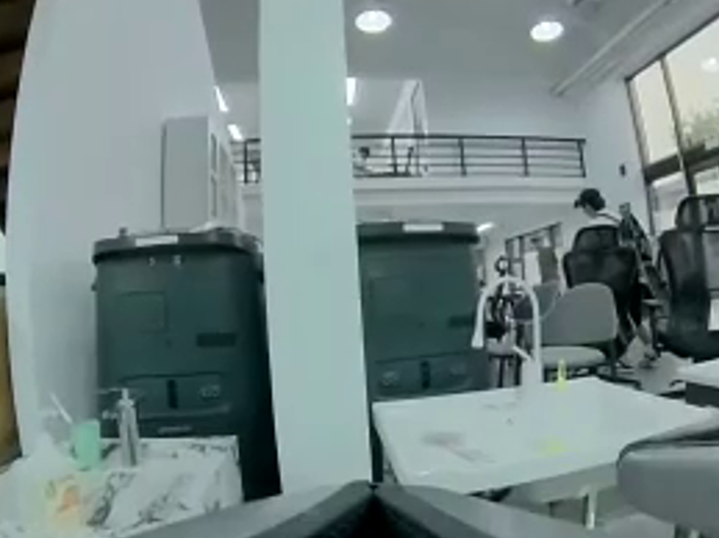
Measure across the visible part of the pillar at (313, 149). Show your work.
Actual size ≈ 20.4 cm
Edge pixels: (262, 152), (350, 147)
Apparent size = √((350 − 262)² + (152 − 147)²) = 88 px
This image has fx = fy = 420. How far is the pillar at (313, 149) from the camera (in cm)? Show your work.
Depth = focal length × actual size ÷ apparent size = 420 × 20.4 ÷ 88 = 97.4 cm
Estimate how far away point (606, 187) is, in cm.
645.8
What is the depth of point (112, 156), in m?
1.568
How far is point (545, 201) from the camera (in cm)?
657.6
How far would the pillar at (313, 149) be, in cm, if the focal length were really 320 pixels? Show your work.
Depth = focal length × actual size ÷ apparent size = 320 × 20.4 ÷ 88 = 74.2 cm
